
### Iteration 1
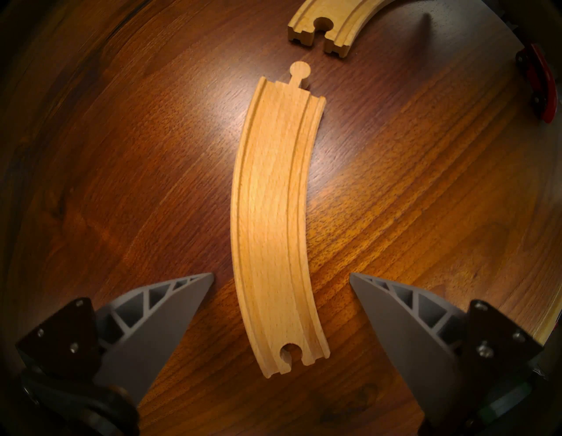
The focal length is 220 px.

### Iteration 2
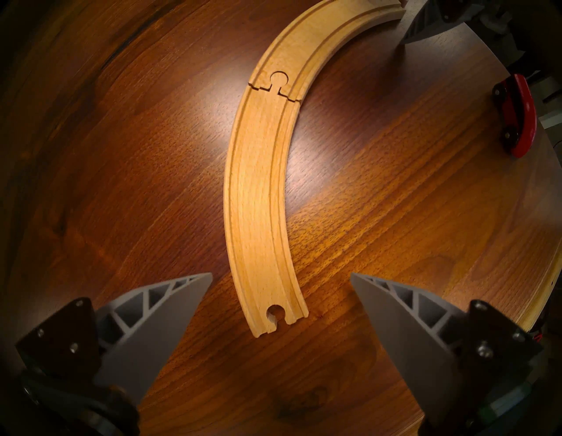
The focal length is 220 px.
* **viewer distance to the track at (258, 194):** 5.4 in
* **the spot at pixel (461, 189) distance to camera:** 5.8 in
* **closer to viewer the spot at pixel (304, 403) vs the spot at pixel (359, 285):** the spot at pixel (359, 285)
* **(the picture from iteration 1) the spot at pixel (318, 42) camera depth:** 4.8 in
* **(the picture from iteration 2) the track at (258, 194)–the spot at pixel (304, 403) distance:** 6.4 in
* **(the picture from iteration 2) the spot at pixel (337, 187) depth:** 5.8 in
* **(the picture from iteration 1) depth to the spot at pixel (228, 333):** 4.9 in
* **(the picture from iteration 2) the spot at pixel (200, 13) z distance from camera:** 5.9 in
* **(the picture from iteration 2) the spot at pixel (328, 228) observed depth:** 5.8 in
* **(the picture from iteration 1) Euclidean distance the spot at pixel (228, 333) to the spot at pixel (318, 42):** 7.5 in
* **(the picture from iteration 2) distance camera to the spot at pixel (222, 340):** 5.8 in
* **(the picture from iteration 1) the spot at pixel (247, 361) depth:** 4.9 in
